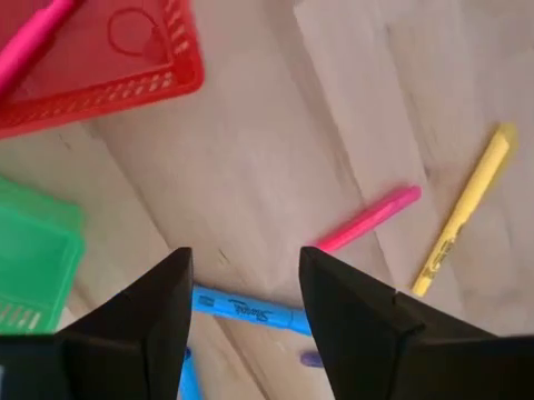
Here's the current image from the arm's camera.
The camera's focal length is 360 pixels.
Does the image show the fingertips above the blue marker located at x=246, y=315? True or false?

True.

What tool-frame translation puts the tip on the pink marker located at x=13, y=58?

12.0 centimeters to the left, 6.3 centimeters up and 11.1 centimeters forward to reach the pink marker located at x=13, y=58.

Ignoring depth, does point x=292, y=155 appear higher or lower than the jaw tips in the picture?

Point x=292, y=155 is higher in the picture.

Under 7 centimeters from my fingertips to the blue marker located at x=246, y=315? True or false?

False.

